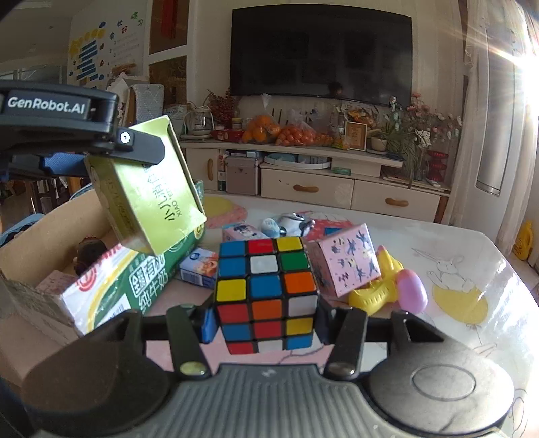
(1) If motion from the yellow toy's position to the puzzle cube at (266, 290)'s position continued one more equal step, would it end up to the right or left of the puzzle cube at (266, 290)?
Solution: left
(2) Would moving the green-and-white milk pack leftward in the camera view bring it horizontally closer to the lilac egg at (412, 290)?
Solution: no
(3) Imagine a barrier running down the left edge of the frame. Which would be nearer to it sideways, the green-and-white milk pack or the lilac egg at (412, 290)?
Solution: the green-and-white milk pack
